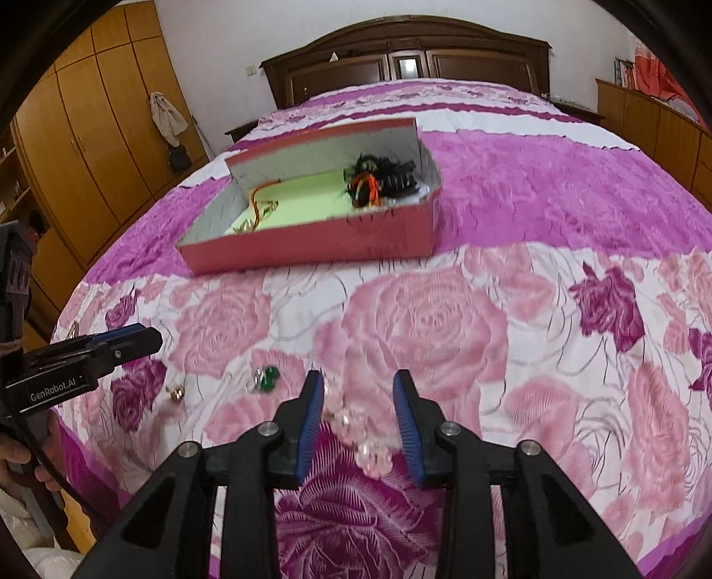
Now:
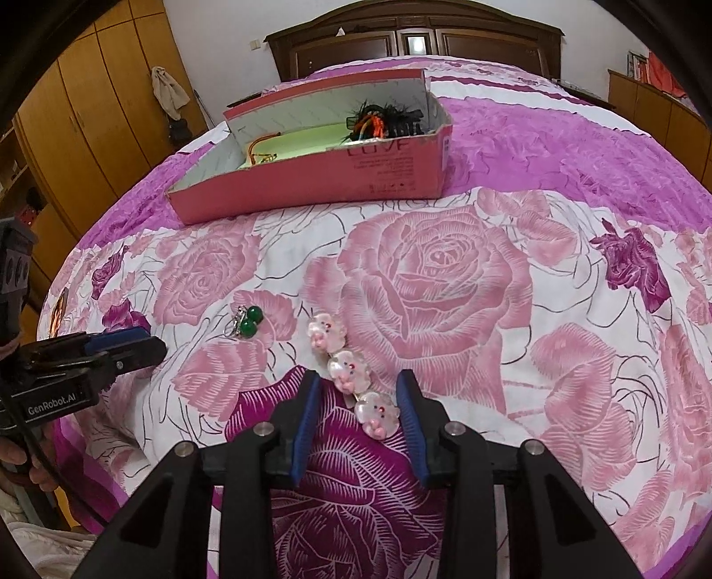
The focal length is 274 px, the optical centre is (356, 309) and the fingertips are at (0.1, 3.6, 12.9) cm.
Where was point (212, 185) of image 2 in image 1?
[220, 243]
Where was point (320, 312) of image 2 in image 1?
[327, 371]
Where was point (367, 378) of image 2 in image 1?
[365, 429]
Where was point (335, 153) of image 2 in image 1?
[336, 222]
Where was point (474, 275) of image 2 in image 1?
[457, 337]
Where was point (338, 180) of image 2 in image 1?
[339, 244]
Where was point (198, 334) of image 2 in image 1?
[222, 388]
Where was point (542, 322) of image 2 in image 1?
[516, 375]
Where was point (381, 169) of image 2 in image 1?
[377, 234]
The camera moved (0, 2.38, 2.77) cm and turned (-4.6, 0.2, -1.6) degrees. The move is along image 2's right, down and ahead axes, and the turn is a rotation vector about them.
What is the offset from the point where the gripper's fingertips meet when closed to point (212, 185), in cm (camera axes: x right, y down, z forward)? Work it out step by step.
In image 1: (220, 243)
Lens distortion: too large to triangulate
Depth ≈ 19.8 cm
Right of the camera ≈ -12.7 cm
Down from the camera ≈ -10.9 cm
From the fingertips = (right, down, depth) - fingertips = (-12.7, -10.9, 19.8) - (0.1, 3.6, 12.9) = (-12.8, -14.5, 6.9) cm
Would closing now pinch that exact spot? no
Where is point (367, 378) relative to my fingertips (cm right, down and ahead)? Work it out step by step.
In image 1: (365, 429)
Lens distortion: too large to triangulate
Depth ≈ 11.4 cm
Right of the camera = (x - centre x) * depth / focal length = (367 - 356) * 11.4 / 274 = 0.5 cm
Down from the camera = (y - centre y) * depth / focal length = (378 - 309) * 11.4 / 274 = 2.9 cm
From the fingertips = (right, down, depth) - fingertips = (0.5, 2.9, 11.4) - (0.1, 3.6, 12.9) = (0.4, -0.7, -1.5) cm
Would closing now pinch that exact spot? maybe
